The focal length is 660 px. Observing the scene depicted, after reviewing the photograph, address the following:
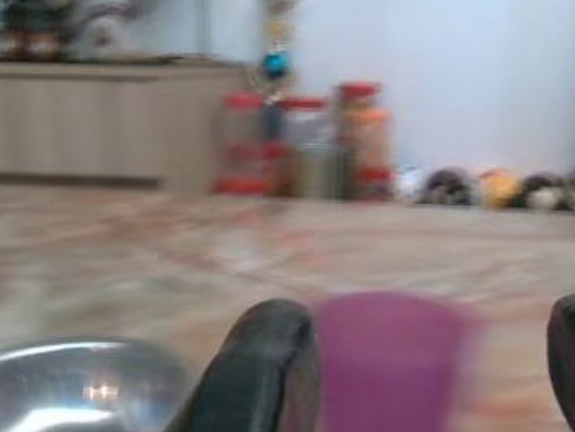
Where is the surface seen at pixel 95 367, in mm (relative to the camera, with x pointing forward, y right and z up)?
(330, -94, -75)

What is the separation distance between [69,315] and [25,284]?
94 mm

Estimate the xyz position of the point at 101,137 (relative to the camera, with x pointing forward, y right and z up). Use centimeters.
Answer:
(105.5, -28.0, 11.6)

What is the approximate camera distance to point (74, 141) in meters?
1.06

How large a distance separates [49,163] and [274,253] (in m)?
0.56

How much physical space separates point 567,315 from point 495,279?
0.51 m

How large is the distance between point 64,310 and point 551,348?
456 mm

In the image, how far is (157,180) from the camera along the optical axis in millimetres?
1058

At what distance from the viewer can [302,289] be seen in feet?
1.79

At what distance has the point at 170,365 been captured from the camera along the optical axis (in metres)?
0.32

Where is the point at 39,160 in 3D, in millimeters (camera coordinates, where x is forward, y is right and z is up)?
(1086, -382, 83)

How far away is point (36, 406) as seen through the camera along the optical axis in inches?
12.53

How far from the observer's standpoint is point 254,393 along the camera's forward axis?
68 millimetres

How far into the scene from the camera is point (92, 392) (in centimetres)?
32.2

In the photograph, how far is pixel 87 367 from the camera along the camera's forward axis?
0.33 meters

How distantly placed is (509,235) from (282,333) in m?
0.75

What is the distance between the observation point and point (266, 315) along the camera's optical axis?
0.09 metres

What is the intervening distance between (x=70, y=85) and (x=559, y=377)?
103.4 cm
